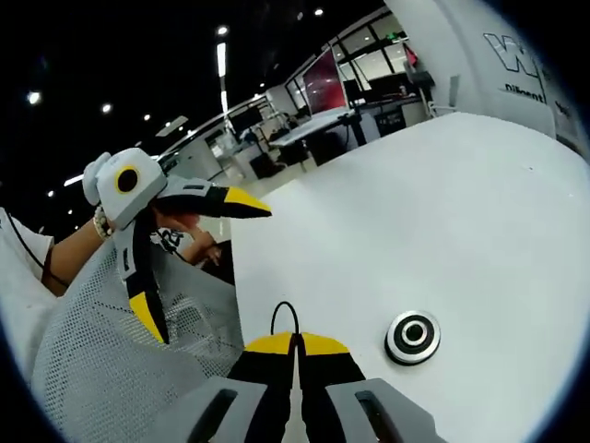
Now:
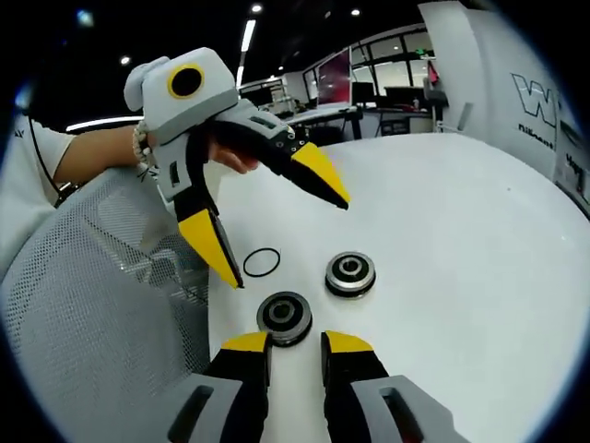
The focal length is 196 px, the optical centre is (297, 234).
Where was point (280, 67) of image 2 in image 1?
[261, 84]
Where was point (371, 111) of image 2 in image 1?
[364, 107]
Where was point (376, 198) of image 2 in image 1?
[414, 222]
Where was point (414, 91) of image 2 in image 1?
[398, 78]
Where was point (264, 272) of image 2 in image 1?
hidden
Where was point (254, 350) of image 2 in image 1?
on the gripper
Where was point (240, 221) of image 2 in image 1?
[265, 279]
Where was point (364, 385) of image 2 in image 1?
on the gripper
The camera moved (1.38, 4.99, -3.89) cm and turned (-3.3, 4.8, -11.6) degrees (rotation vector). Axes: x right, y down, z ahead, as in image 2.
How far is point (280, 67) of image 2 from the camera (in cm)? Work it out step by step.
Match in image 1: (261, 84)
Lens distortion: too large to triangulate
Depth ~ 333.4 cm
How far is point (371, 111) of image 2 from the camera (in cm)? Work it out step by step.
Match in image 1: (364, 107)
Lens distortion: too large to triangulate
Depth ~ 146.0 cm
